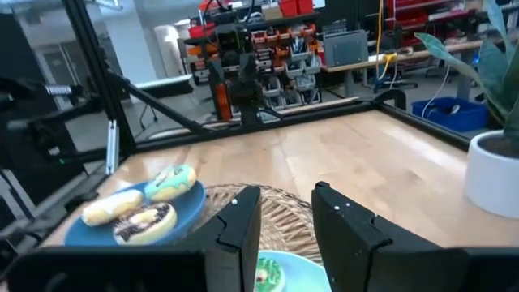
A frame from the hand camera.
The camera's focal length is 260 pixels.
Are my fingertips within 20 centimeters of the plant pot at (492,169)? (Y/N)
N
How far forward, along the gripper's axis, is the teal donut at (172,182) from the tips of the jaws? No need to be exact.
25 centimeters
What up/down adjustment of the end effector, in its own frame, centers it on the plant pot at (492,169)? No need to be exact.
6 centimeters down
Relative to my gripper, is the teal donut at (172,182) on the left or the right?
left
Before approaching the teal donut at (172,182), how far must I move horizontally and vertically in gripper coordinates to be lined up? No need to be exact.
14 centimeters to the left / 13 centimeters down
